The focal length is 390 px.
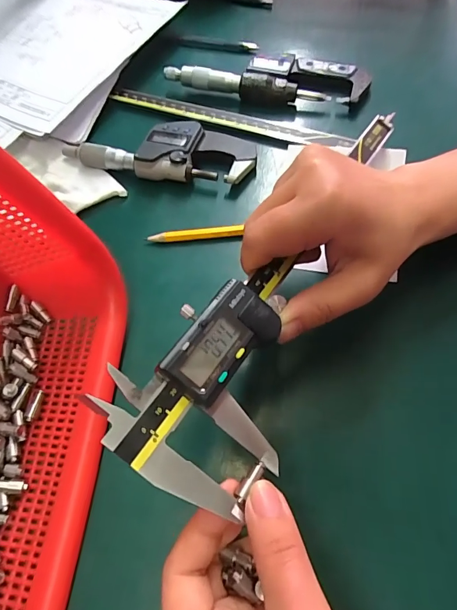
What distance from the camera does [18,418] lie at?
0.236 metres

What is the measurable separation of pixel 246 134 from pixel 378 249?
196 millimetres

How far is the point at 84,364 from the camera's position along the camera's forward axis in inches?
9.81

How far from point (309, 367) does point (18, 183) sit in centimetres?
20.7

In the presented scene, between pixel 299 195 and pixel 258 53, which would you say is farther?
pixel 258 53

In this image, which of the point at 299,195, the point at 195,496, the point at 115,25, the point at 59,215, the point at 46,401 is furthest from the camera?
the point at 115,25

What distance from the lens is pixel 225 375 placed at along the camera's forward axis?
6.72 inches

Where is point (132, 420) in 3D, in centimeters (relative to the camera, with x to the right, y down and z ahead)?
(-3.9, 4.7, 16.0)

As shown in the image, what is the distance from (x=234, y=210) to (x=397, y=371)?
0.554 ft

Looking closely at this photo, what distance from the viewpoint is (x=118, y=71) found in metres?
0.357

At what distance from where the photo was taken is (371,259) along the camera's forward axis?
0.198m

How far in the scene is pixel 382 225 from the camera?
0.197 meters

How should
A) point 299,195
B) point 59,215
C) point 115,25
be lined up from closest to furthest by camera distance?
point 299,195
point 59,215
point 115,25

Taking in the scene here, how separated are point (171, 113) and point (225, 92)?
55 millimetres

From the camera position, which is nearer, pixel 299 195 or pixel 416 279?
pixel 299 195

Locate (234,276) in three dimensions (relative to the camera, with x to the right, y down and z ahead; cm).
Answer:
(0.4, -2.2, 29.3)

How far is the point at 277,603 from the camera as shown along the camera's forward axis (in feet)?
0.439

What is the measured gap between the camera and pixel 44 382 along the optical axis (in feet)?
0.827

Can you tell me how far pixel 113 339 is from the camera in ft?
0.822

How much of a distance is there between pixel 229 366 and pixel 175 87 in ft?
1.027

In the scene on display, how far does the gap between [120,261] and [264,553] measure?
0.217m

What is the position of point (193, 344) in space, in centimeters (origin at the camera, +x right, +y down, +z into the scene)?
(-1.5, 1.7, 17.1)

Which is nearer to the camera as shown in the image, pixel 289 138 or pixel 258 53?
pixel 289 138
